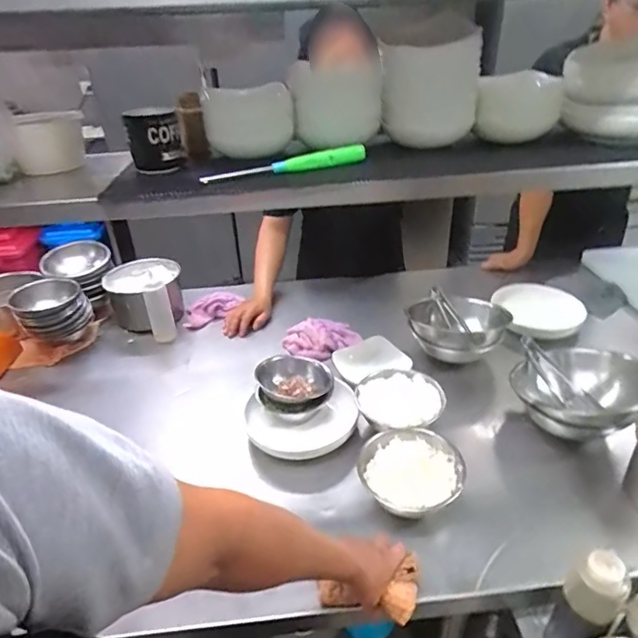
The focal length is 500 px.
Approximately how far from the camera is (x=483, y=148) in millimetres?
909

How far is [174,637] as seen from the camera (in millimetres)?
682

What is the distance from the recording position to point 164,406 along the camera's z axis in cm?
119.3

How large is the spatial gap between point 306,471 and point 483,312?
0.573m

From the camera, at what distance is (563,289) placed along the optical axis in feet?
4.582

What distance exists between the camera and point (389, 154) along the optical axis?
901mm

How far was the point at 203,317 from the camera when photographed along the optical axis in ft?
4.588

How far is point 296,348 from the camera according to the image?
1235 mm

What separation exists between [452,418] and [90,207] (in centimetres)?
80.4

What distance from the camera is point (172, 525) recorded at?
0.987 ft

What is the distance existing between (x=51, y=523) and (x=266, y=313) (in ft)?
3.750

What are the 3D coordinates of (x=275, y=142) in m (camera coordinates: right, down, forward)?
(-0.094, -0.379, 1.067)

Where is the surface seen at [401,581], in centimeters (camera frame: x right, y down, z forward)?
(11.4, 36.1, 68.3)

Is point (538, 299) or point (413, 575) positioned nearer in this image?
point (413, 575)

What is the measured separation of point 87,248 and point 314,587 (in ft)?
3.782

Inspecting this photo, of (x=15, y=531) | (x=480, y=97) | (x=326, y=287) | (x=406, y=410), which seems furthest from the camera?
(x=326, y=287)

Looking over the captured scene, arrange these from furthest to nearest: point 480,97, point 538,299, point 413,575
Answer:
point 538,299
point 480,97
point 413,575

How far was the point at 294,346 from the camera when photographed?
1.244m

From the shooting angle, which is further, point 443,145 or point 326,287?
point 326,287

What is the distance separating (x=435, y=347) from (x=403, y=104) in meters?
0.538

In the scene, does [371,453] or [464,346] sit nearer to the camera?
[371,453]

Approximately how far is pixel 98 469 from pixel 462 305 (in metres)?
1.069

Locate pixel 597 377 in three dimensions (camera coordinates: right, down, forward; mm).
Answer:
(538, 113, 961)
